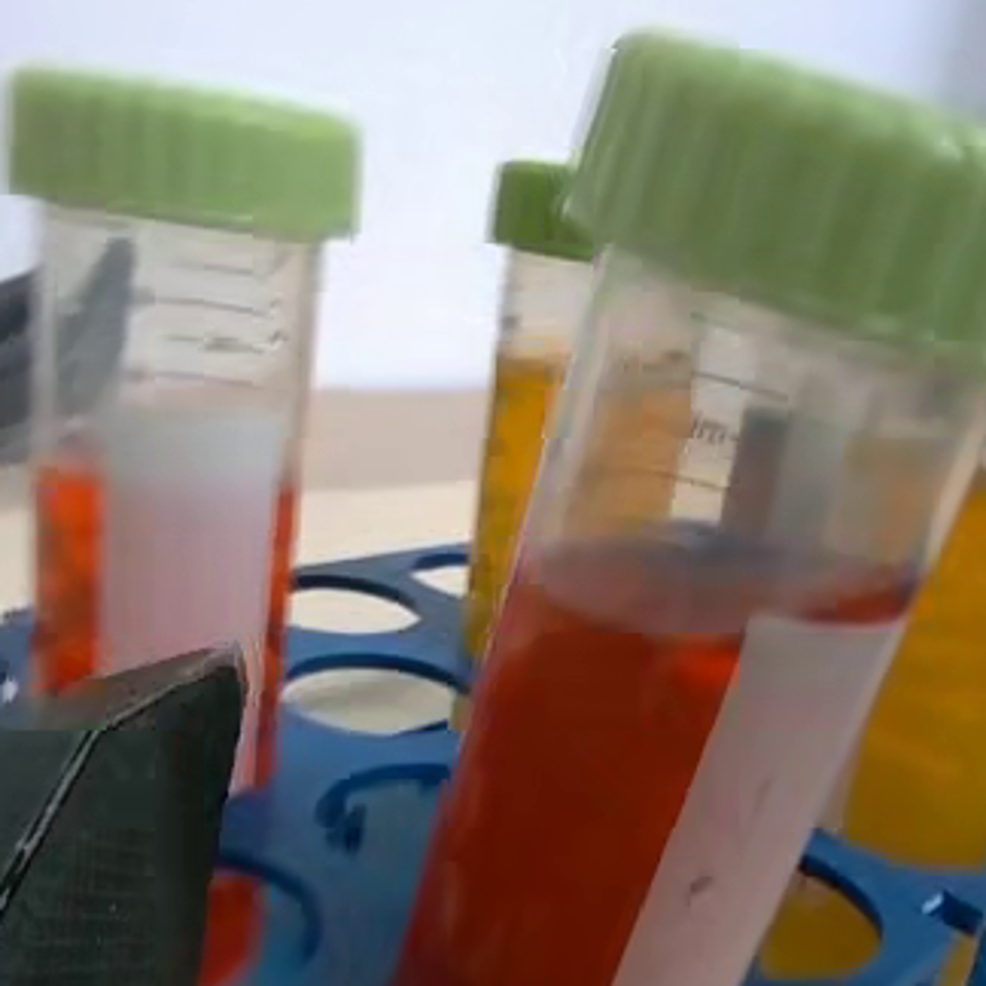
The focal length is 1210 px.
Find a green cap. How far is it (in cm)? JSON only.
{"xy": [811, 196], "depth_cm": 6.7}
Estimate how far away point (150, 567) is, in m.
0.12
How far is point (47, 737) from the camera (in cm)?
7.3
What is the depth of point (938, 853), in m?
0.15
